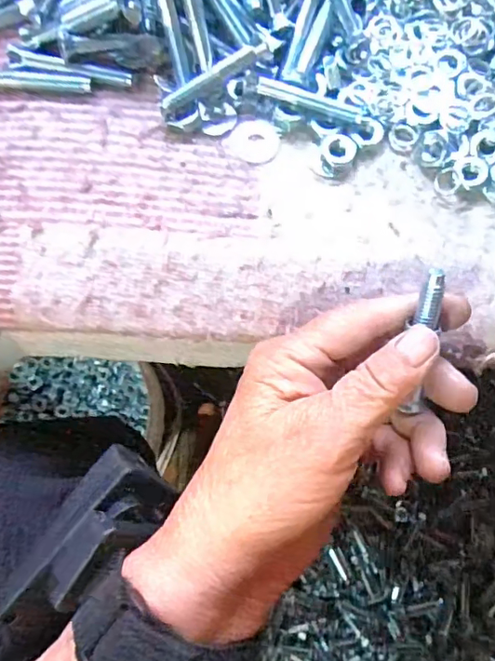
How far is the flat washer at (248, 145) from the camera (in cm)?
25.6
